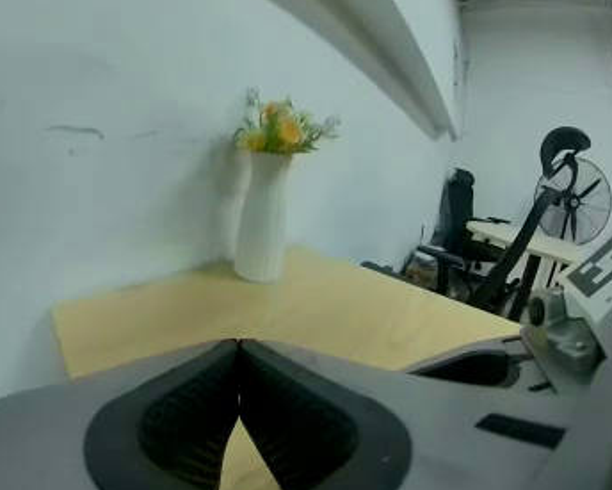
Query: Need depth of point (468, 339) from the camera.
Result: 0.44 meters
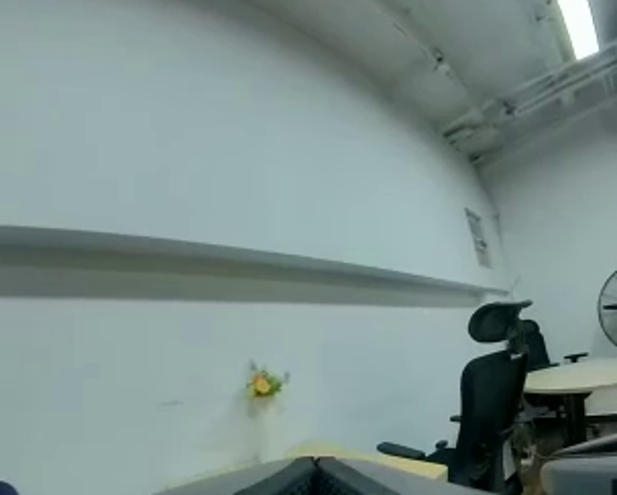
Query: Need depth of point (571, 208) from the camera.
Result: 2.94 meters
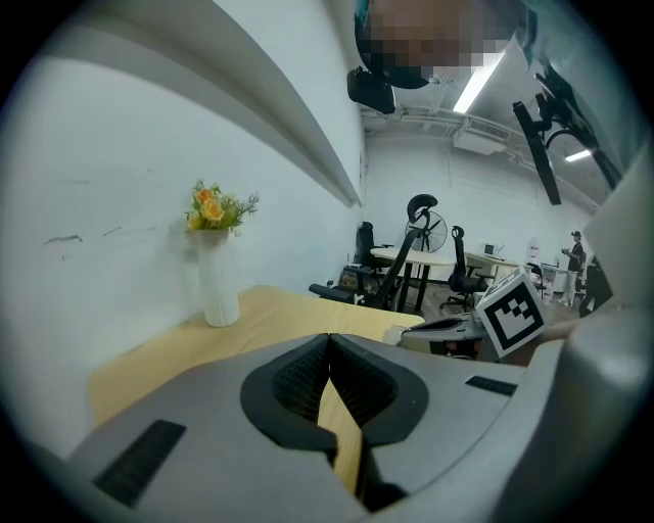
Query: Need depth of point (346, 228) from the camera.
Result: 2.31 meters
